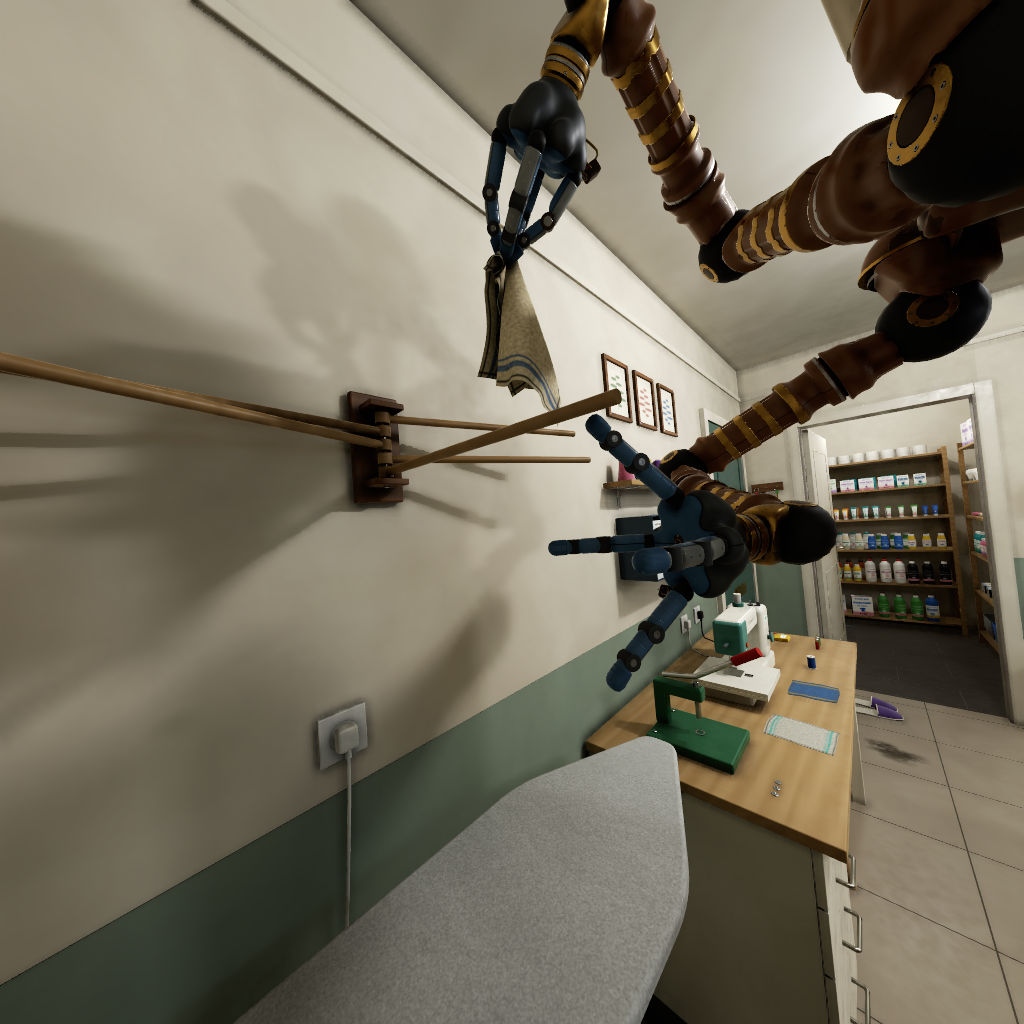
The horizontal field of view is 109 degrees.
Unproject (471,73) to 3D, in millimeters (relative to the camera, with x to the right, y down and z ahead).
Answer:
(-104, -1131, 931)

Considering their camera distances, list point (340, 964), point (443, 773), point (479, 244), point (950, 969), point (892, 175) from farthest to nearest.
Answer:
point (950, 969), point (479, 244), point (443, 773), point (340, 964), point (892, 175)

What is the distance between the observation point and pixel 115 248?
502 mm

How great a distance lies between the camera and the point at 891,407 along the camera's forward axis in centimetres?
251.7

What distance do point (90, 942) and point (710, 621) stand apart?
242.2cm

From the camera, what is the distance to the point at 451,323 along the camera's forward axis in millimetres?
920

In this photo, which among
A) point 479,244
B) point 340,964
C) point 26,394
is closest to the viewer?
point 26,394

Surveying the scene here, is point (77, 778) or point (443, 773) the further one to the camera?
point (443, 773)

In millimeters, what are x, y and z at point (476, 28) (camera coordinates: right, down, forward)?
(-83, -1135, 848)

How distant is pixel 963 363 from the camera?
230.1cm

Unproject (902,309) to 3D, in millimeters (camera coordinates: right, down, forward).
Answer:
(636, -330, 589)

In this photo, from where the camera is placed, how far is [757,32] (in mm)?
896

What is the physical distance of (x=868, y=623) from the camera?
4128 mm

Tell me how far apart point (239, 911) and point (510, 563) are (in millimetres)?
763

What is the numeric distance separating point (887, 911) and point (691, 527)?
199.4cm

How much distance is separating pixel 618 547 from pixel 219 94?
0.98 metres

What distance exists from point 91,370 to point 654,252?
6.336ft

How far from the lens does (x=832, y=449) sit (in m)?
4.39

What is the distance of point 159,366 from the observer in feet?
1.72

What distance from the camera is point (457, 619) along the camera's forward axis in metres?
0.86

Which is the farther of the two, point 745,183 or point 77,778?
point 745,183

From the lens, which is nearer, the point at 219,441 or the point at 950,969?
the point at 219,441

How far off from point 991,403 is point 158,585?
3926mm
